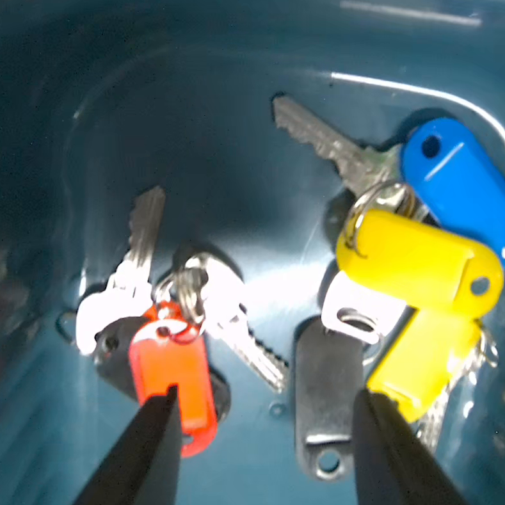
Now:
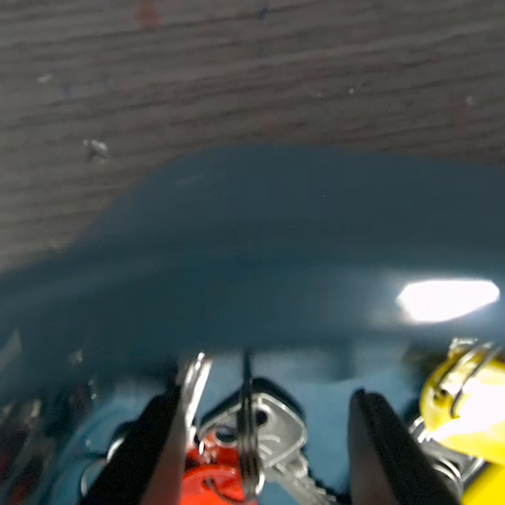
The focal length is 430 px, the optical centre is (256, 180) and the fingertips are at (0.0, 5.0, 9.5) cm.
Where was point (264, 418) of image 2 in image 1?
[206, 277]
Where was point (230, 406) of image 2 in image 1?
[178, 267]
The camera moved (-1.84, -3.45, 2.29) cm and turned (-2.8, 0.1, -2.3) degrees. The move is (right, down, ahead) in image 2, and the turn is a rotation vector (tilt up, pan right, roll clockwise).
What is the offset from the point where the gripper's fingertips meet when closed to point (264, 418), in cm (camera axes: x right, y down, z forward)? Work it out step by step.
Match in image 1: (206, 277)
Lens distortion: small
Corrected for the turn = (206, 277) rotated by (2.8, -0.1, 2.3) degrees = (202, 253)
Parallax in y = 253 - 418 = -165 px
Pixels from centre = 253 - 180 = 73 px
Depth = (focal length * move down - pixels from centre * move ahead) / parallax = (430 * (-3.45) - 73 * 2.29) / (-165) = (-1483.5 - 167.17) / (-165) = -1650.67 / (-165) = 10.0 cm
Right of the camera ≈ 0.2 cm
Down from the camera ≈ 5.2 cm
Offset = (right, down, depth) - fingertips = (0.2, 5.2, 10.0) - (0.0, 5.0, 9.5) = (0.2, 0.2, 0.5) cm
Between the fingers? yes
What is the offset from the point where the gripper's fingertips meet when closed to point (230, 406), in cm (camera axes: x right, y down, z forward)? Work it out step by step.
Match in image 1: (178, 267)
Lens distortion: small
Corrected for the turn = (178, 267) rotated by (2.8, -0.1, 2.3) degrees = (175, 242)
Parallax in y = 242 - 406 = -164 px
Pixels from centre = 242 - 180 = 62 px
Depth = (focal length * move down - pixels from centre * move ahead) / parallax = (430 * (-3.45) - 62 * 2.29) / (-164) = (-1483.5 - 141.98) / (-164) = -1625.48 / (-164) = 9.9 cm
Right of the camera ≈ -0.6 cm
Down from the camera ≈ 4.9 cm
Offset = (right, down, depth) - fingertips = (-0.6, 4.9, 9.9) - (0.0, 5.0, 9.5) = (-0.6, -0.1, 0.4) cm
Between the fingers? yes
